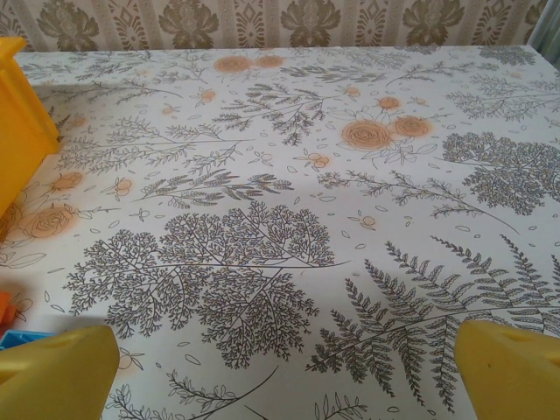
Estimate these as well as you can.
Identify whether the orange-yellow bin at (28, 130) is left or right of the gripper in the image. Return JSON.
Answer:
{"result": "left"}
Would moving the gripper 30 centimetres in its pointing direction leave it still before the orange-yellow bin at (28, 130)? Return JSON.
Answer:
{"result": false}
